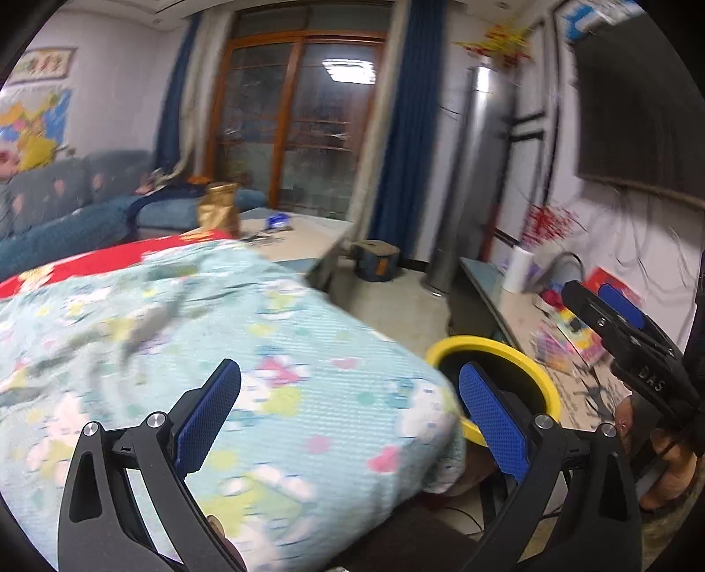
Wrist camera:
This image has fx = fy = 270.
1. At which pixel can you see a brown paper bag, and how far away, in millimeters?
<218, 209>, 983 millimeters
2. the depth at the point at <308, 397> in millimeters? Roughly is fine. Just the number.
249
3. please estimate depth for the point at <289, 370>
Give it in millimeters. Roughly is fine. Just the number.
279
4. Locate any bin with one point.
<492, 346>
5. Point to a cartoon-print blanket.
<281, 335>
